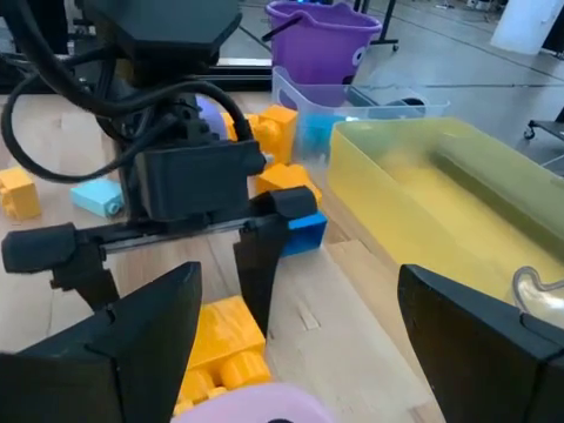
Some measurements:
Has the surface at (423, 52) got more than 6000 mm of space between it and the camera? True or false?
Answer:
False
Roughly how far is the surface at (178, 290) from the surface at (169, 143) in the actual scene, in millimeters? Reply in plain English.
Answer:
A straight line from the surface at (178, 290) to the surface at (169, 143) would be 121 mm long.
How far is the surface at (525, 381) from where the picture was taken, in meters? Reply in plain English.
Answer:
The surface at (525, 381) sits 0.063 m from the camera.
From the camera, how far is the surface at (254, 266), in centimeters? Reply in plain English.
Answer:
Measured from the camera, the surface at (254, 266) is 25.1 cm away.
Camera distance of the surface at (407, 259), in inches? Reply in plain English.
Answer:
The camera is separated from the surface at (407, 259) by 13.0 in.
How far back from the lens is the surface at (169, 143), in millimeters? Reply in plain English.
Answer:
In this image, the depth of the surface at (169, 143) is roughly 189 mm.
